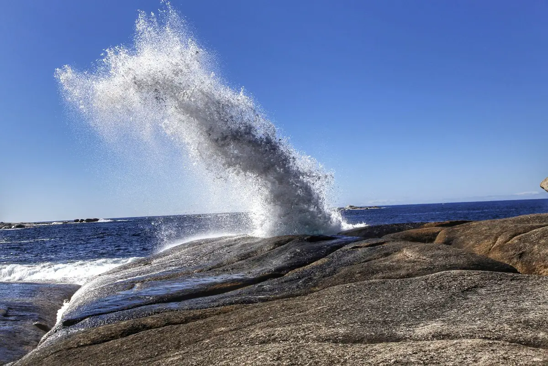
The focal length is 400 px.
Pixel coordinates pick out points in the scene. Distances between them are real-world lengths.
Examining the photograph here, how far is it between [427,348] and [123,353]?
370 cm

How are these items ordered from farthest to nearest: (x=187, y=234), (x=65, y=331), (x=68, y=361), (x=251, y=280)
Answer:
(x=187, y=234) → (x=251, y=280) → (x=65, y=331) → (x=68, y=361)

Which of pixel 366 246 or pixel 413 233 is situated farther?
pixel 413 233

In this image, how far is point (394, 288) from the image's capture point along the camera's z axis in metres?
6.24

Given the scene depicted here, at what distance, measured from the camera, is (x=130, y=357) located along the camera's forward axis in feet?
16.3

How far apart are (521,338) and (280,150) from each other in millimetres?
17671

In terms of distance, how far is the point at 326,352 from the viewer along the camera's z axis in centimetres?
399

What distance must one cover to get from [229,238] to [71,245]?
36.2 m

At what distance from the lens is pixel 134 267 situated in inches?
573

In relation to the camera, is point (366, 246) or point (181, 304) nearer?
point (181, 304)

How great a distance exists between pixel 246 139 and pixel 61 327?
14798mm

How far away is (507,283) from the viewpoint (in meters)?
5.95

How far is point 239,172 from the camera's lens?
21578 millimetres

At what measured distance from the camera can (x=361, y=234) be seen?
50.6ft

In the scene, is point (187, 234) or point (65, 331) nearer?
point (65, 331)

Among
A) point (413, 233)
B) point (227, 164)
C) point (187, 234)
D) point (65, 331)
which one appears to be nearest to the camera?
point (65, 331)

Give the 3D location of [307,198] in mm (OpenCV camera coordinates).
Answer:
(1702, 810, 20672)

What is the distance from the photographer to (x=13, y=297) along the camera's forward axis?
44.1 feet

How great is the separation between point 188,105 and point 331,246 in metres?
13.0

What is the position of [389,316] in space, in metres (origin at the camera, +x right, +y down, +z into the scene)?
(1.45, 1.67, 5.05)

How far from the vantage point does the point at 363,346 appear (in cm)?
412

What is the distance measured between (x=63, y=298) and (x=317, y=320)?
12.0 metres

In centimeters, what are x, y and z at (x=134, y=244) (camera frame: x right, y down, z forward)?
(-1523, 668, 4375)
